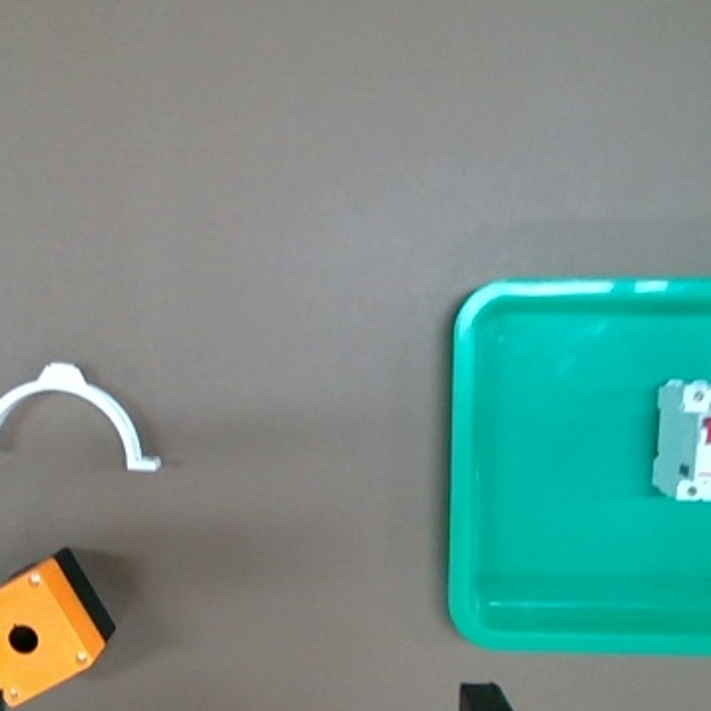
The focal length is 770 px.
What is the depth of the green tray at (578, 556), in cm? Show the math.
Real size ≈ 26.2 cm
Edge pixels: (682, 279), (682, 652)
Size in the image = 652 - 279 = 373 px
Distance from the camera = focal length × real size / size in the image = 770 × 26.2 / 373 = 54.1 cm
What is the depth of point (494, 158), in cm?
54.0
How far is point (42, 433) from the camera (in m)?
0.59
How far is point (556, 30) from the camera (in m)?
0.53
